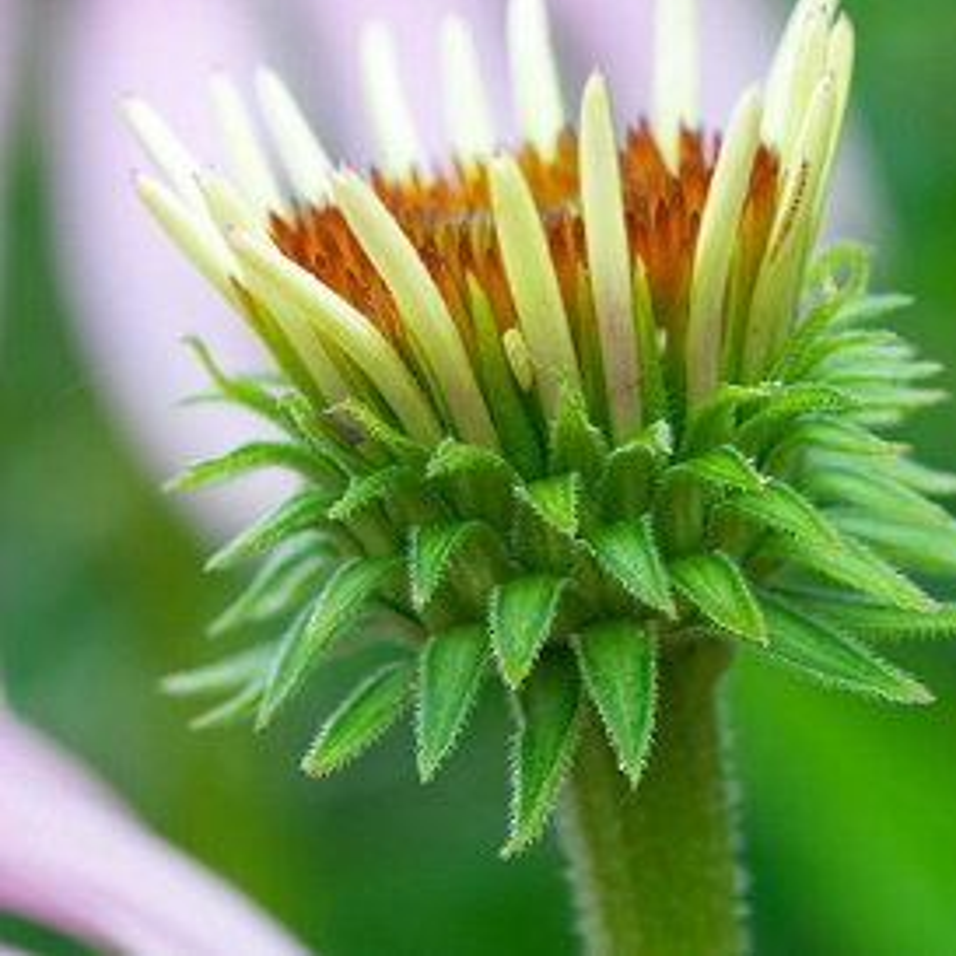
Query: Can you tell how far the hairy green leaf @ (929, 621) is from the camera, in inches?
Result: 7.9 inches
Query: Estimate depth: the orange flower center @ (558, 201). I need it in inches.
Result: 8.5 inches
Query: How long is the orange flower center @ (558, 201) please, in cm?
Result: 1.9 centimetres
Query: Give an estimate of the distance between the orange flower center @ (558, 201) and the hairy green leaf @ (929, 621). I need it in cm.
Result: 2.6 centimetres
